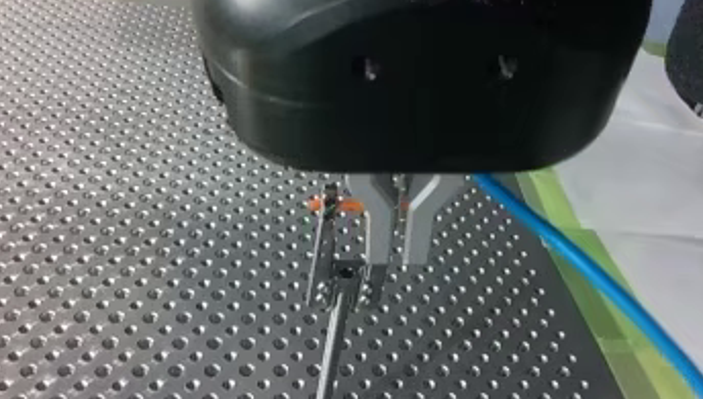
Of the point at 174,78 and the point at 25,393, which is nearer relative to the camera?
the point at 25,393

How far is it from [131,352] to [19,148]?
237 mm

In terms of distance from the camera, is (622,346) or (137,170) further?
(137,170)

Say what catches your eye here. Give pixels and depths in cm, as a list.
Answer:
- post (327, 367): 30.1 cm

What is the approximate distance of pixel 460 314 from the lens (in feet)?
1.396

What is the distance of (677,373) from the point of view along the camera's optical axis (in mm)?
409

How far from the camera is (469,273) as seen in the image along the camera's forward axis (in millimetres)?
460

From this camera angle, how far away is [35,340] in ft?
1.193

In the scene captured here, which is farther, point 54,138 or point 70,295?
point 54,138

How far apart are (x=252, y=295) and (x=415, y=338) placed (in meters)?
0.113

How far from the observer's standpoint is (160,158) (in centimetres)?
52.1

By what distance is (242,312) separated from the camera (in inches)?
15.74

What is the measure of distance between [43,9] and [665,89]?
0.785 metres

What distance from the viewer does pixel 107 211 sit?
0.460 metres

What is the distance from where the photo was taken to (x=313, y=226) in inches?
18.85

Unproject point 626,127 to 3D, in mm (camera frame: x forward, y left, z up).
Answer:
(714, -313, 81)

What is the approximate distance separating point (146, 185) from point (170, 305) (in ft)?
0.431

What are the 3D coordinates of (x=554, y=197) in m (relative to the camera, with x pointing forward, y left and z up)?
(0.556, -0.181, 0.002)
